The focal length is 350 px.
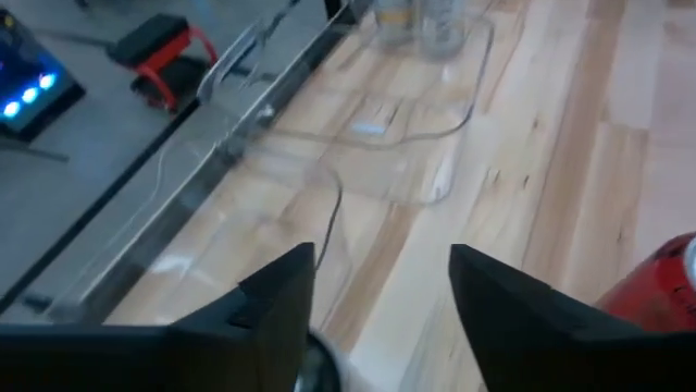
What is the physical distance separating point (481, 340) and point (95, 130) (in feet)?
7.937

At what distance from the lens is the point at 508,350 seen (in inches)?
2.89

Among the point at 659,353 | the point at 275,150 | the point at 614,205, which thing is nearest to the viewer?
the point at 659,353

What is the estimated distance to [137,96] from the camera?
208.0 centimetres

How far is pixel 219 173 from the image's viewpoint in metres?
0.409

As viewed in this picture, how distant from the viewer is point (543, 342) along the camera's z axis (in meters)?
0.062

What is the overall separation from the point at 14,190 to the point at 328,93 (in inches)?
84.43

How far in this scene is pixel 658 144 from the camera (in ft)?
1.125

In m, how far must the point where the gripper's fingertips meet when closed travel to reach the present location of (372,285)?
0.209

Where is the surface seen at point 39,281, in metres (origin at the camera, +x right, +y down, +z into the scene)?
(-1.279, 0.336, 1.430)

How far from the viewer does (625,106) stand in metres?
0.376

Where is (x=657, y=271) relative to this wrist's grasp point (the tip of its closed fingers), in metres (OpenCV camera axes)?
(0.147, 0.018, 0.069)

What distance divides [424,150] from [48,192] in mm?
2083

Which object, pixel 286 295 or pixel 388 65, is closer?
pixel 286 295

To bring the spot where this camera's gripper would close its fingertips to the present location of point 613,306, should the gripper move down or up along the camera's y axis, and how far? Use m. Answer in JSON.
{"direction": "down", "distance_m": 0.047}

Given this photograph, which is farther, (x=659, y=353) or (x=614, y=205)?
(x=614, y=205)

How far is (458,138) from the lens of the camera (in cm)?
38.8

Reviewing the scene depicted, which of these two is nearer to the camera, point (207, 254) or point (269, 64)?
point (207, 254)

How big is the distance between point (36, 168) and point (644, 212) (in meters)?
2.478

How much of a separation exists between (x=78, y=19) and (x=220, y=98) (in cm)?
354.3

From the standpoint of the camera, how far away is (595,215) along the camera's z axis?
1.026 feet

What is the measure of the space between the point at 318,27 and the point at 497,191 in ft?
1.215

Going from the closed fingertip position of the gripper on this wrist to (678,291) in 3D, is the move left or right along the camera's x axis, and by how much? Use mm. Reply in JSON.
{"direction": "right", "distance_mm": 145}

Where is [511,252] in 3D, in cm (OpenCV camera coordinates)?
(14.0, 4.6, 30.7)

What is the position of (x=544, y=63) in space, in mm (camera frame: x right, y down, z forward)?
(240, -169, 435)

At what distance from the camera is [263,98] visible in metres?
0.448

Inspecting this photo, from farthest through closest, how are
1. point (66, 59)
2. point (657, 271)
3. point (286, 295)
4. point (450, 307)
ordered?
point (66, 59) → point (450, 307) → point (657, 271) → point (286, 295)
